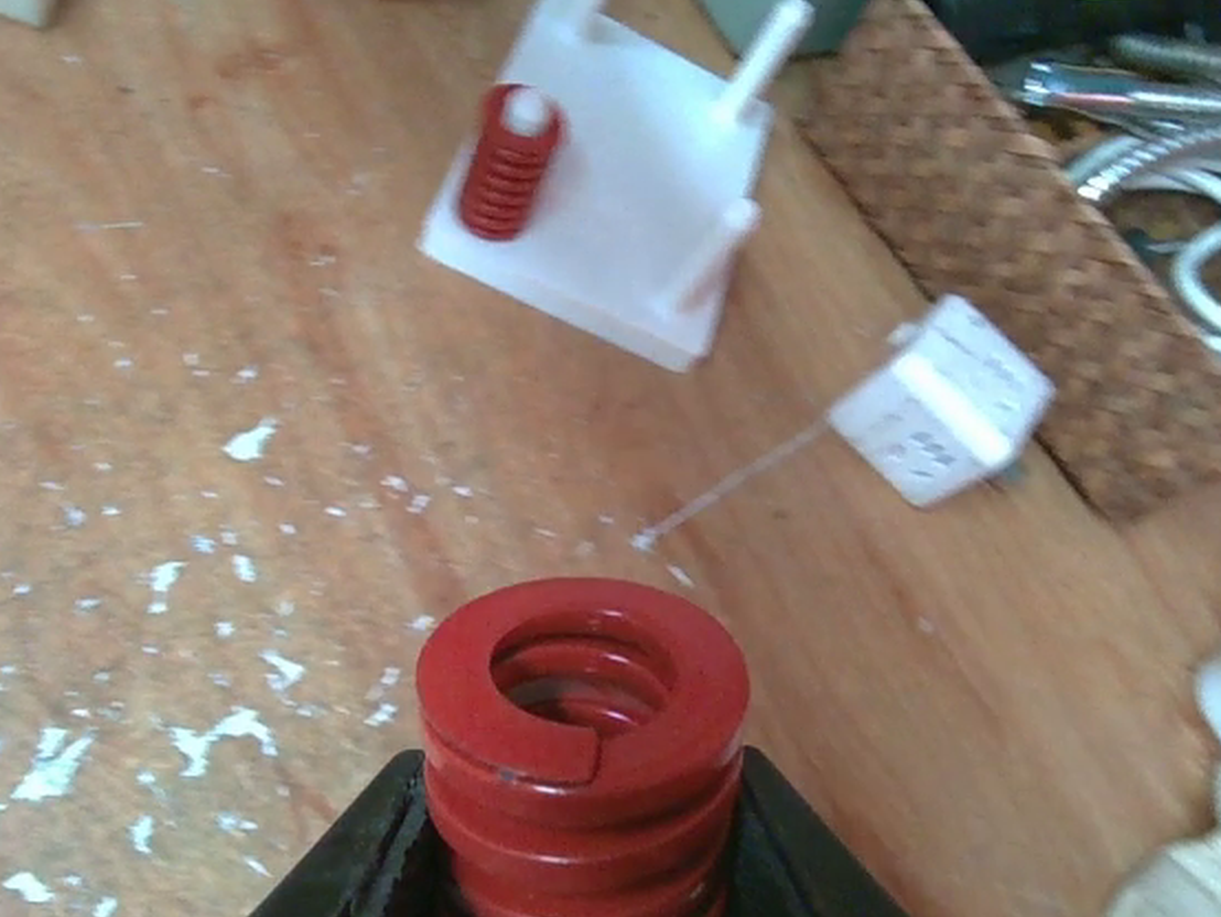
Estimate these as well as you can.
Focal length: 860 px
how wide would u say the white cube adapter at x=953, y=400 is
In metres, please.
Just about 0.072 m.
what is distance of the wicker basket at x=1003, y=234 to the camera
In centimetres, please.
Maybe 37.0 cm.
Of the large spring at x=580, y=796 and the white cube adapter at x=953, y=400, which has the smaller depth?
The large spring is in front.
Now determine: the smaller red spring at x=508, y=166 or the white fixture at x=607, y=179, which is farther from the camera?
That would be the white fixture.
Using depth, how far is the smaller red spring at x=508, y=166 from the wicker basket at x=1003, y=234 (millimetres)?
I get 224 mm.
